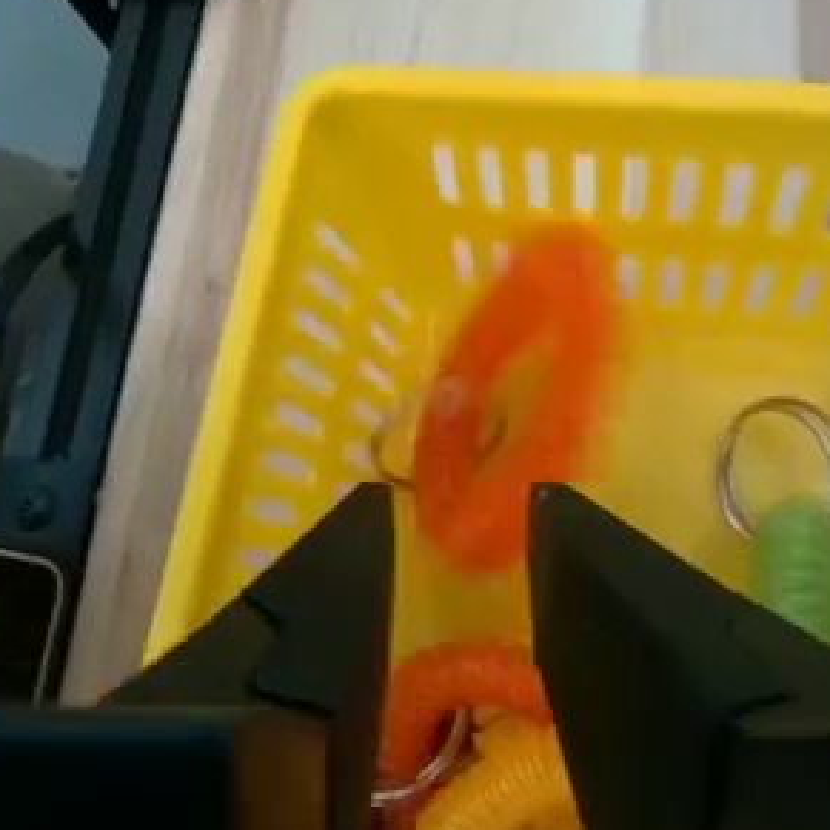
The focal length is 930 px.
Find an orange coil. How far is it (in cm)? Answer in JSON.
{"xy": [546, 309], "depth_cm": 15.3}
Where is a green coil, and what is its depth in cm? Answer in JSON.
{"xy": [817, 586], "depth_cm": 13.1}
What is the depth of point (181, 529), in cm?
12.0
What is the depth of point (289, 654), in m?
0.064
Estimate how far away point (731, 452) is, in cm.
15.4
